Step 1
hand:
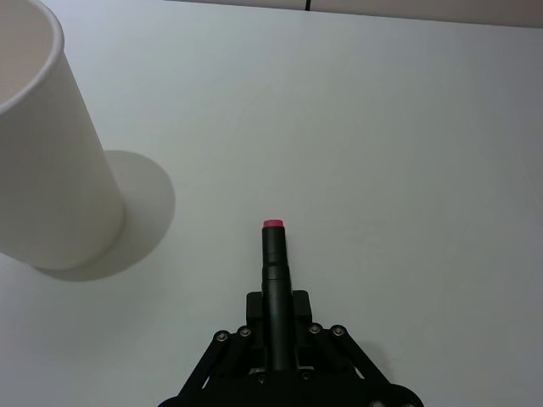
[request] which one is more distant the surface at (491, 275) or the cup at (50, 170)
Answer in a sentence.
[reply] Comparing the surface at (491, 275) with the cup at (50, 170), the object at greater depth is the surface at (491, 275).
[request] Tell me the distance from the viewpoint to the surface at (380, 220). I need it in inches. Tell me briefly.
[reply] The surface at (380, 220) is at a depth of 8.9 inches.
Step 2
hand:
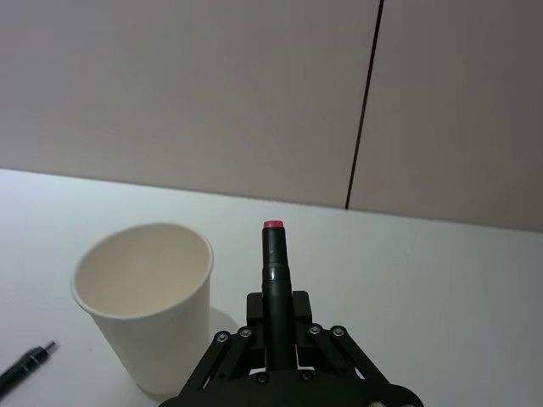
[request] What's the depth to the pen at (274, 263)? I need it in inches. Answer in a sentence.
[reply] In this image, the depth of the pen at (274, 263) is roughly 6.8 inches.
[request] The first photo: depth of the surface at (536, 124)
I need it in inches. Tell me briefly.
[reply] The depth of the surface at (536, 124) is 10.8 inches.
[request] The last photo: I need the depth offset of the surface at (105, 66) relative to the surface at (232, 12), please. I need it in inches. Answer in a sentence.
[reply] Measured from the camera, the surface at (105, 66) sits behind the surface at (232, 12) by 2.5 inches.
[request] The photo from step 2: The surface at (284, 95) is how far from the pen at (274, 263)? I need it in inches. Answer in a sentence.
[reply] Between the pen at (274, 263) and the surface at (284, 95), the distance is 11.2 inches.
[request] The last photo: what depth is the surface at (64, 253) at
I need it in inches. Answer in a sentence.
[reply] As far as I can tell, the surface at (64, 253) is 15.5 inches from the camera.
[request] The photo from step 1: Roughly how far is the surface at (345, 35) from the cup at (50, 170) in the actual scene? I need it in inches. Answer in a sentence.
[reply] A straight line from the surface at (345, 35) to the cup at (50, 170) would be 11.5 inches long.
